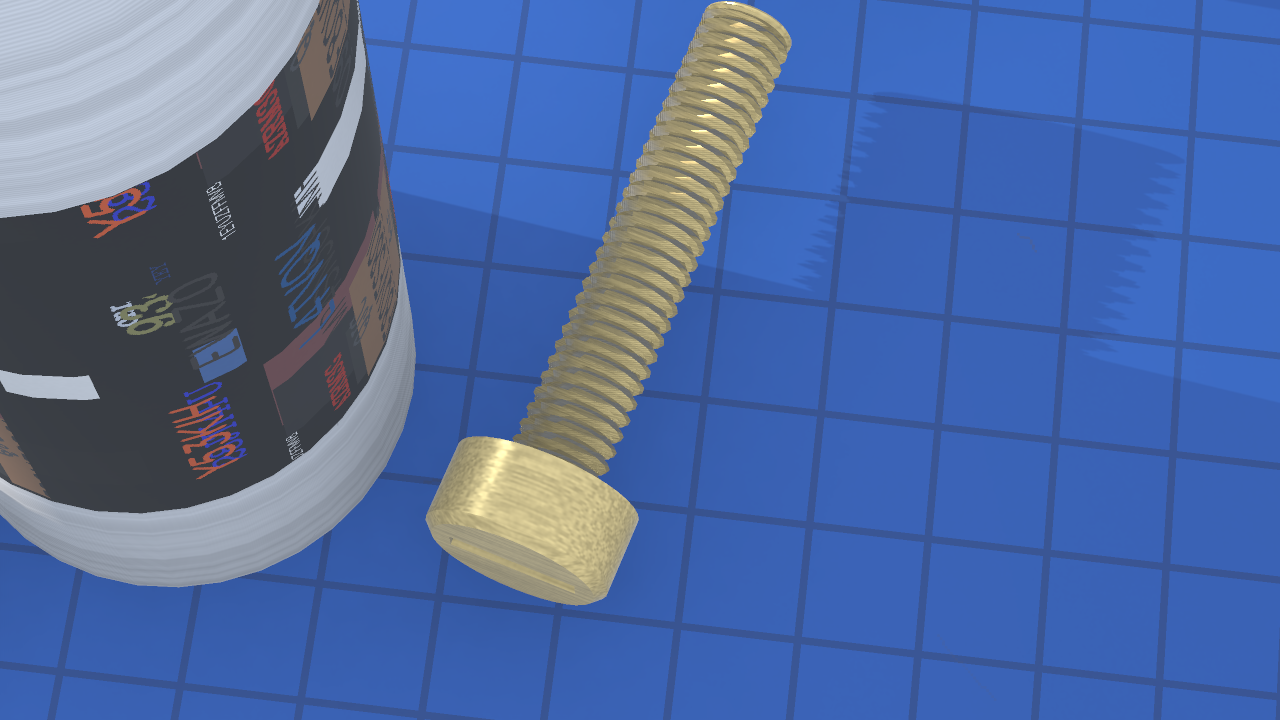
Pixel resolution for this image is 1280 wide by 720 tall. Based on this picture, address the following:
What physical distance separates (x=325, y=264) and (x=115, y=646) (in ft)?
0.343

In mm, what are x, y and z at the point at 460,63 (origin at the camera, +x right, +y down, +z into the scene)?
(-30, -50, 498)

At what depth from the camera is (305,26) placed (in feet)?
1.090

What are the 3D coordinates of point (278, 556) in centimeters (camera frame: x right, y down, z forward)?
(-5.7, 3.1, 46.4)

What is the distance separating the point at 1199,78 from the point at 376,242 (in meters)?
0.162

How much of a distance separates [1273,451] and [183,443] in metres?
0.180

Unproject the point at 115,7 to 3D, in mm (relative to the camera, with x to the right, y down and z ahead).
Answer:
(-52, -35, 292)

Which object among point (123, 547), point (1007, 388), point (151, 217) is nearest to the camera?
point (151, 217)

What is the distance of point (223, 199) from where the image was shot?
1.122 feet

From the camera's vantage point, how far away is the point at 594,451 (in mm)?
454

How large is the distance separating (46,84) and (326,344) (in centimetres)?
11.2

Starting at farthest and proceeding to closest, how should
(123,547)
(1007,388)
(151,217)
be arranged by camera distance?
(1007,388) → (123,547) → (151,217)

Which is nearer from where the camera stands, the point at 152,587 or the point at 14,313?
the point at 14,313

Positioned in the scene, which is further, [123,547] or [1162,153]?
[1162,153]

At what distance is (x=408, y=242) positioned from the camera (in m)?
0.486

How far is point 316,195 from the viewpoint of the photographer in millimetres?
366

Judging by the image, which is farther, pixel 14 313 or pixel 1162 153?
pixel 1162 153

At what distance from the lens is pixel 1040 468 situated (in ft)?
1.555

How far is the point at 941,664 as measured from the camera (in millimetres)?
463

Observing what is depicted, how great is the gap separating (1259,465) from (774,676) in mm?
86

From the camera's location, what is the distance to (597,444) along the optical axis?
0.455 m

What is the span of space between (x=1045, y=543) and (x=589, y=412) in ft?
0.254

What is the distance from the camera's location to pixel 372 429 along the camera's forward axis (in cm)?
45.3
